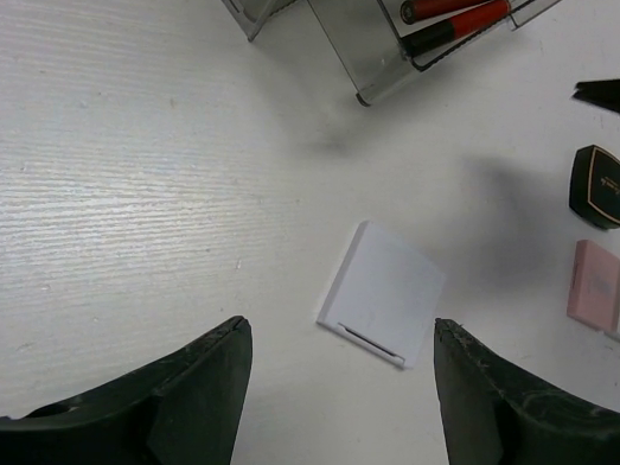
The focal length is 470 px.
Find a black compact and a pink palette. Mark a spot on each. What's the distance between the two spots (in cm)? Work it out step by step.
Black compact: at (600, 186), depth ~ 43.0 cm
Pink palette: at (598, 285), depth ~ 43.1 cm
Offset in the image plane ~ 9.2 cm
Depth offset = 43.1 - 43.0 = 0.1 cm
Distance = sqrt(offset in the image plane**2 + depth offset**2) = sqrt(9.2**2 + 0.1**2) = 9.2 cm
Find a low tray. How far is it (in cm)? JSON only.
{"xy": [378, 58], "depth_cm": 22.8}
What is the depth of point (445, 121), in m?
0.364
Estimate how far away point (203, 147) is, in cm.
26.8
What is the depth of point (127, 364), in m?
0.239
